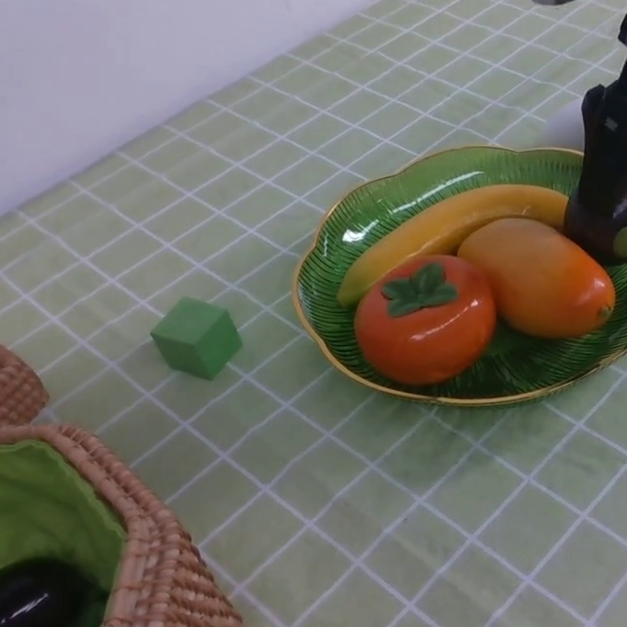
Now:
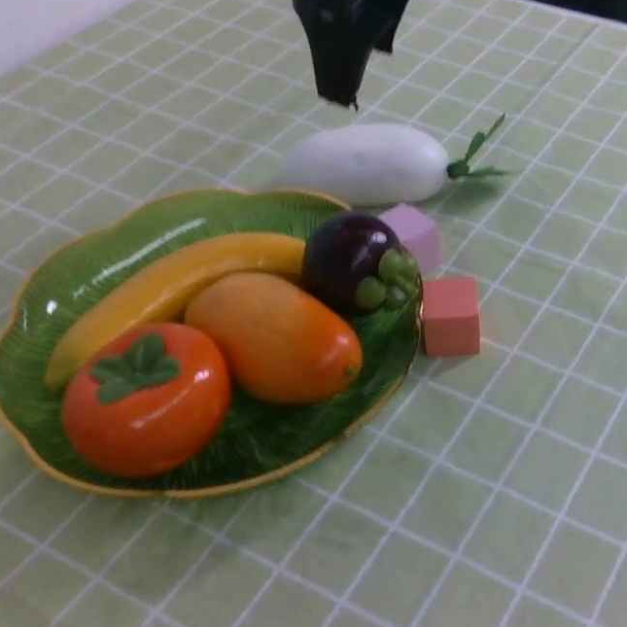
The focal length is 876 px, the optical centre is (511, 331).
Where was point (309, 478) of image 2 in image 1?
[557, 405]
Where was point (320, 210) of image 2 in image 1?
[579, 169]
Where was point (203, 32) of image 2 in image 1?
[478, 8]
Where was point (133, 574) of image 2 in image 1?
[402, 468]
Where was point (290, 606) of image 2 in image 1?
[536, 514]
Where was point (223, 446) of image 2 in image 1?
[482, 368]
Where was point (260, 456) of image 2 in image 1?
[514, 380]
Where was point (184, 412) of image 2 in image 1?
[456, 330]
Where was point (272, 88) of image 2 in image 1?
[539, 60]
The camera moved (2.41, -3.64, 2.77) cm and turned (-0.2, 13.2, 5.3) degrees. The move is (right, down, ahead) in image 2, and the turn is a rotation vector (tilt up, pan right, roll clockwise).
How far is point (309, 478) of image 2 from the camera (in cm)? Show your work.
Same point in image 1: (557, 405)
Lens distortion: small
With the camera's turn undone = (557, 405) rotated by (0.2, -13.2, -5.3) degrees = (360, 408)
Disparity in y = 408 - 478 = -70 px
Pixels from centre = 408 - 331 = 77 px
Depth = (focal length * move down - pixels from centre * move ahead) / disparity = (876 * (-3.64) - 77 * 2.77) / (-70) = (-3188.64 - 213.29) / (-70) = -3401.93 / (-70) = 48.6 cm
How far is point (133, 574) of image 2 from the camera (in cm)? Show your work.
Same point in image 1: (402, 468)
Lens distortion: small
With the camera's turn undone = (402, 468) rotated by (0.2, -13.2, -5.3) degrees = (202, 492)
Disparity in y = 492 - 574 = -82 px
Pixels from centre = 492 - 331 = 161 px
Depth = (focal length * move down - pixels from centre * move ahead) / disparity = (876 * (-3.64) - 161 * 2.77) / (-82) = (-3188.64 - 445.97) / (-82) = -3634.61 / (-82) = 44.3 cm
